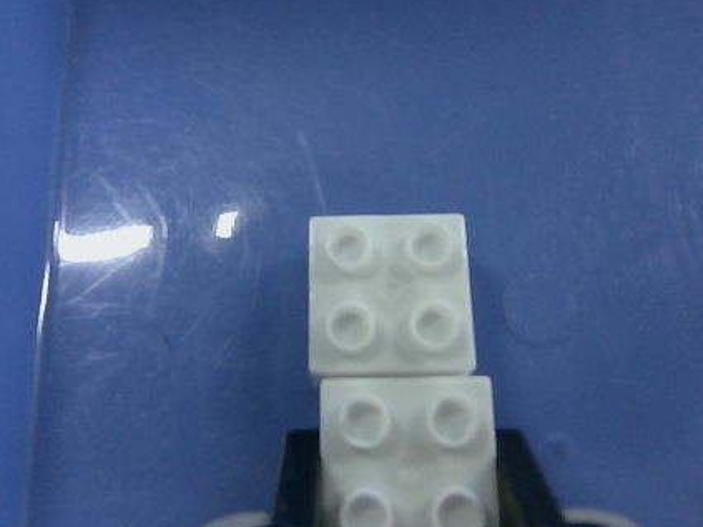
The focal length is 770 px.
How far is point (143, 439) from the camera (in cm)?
16.0
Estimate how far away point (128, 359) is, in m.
0.167
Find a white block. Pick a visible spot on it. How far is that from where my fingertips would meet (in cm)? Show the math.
Where the fingertips would meet: pixel (404, 479), depth: about 16.0 cm
White block: pixel (408, 443), depth: about 13.7 cm
Ahead = object depth - fingertip depth = 13.7 - 16.0 = -2.3 cm
Right of the fingertips: about -0.1 cm
Down from the fingertips: about -1.5 cm
Distance = sqrt(ahead^2 + right^2 + down^2) = sqrt((-2.3)^2 + (-0.1)^2 + (-1.5)^2) = 2.7 cm
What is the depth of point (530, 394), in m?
0.163
